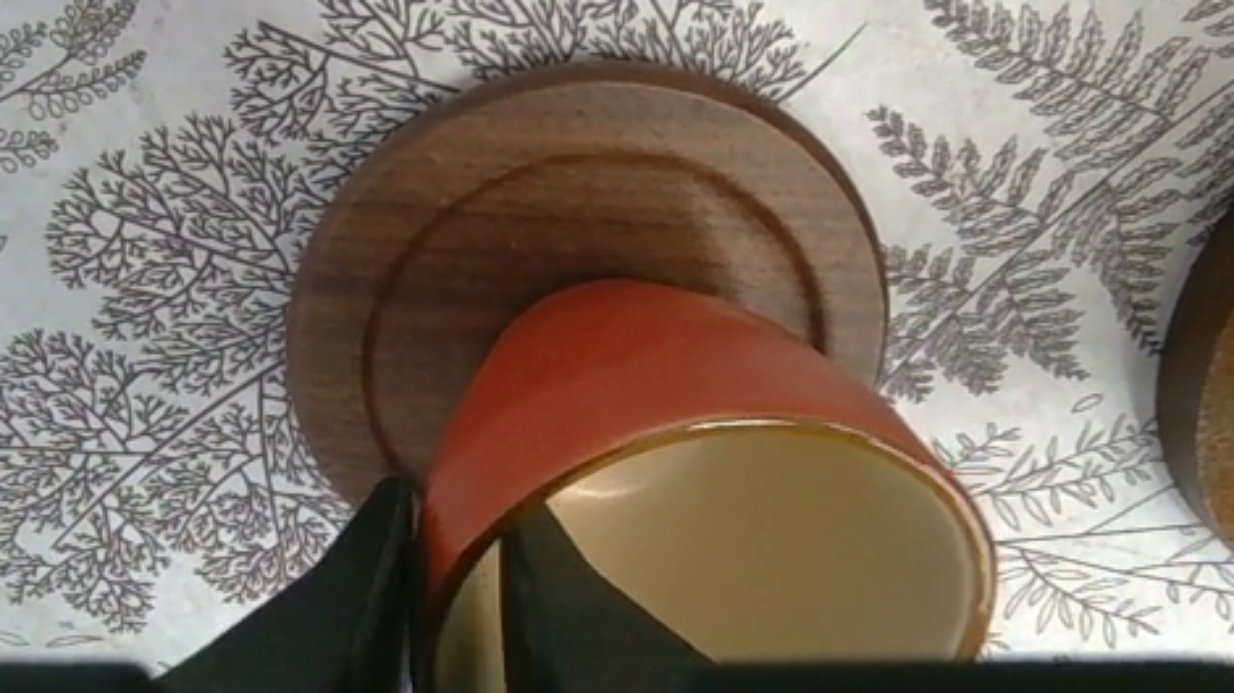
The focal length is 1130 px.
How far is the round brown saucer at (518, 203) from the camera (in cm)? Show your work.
Actual size ≈ 8.2 cm
Edge pixels: (286, 319), (853, 192)
Apparent size = √((853 − 286)² + (319 − 192)²) = 581 px
Depth = focal length × actual size / apparent size = 1130 × 8.2 / 581 = 15.9 cm
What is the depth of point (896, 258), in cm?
17.0
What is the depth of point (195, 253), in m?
0.164
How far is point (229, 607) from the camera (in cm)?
19.8
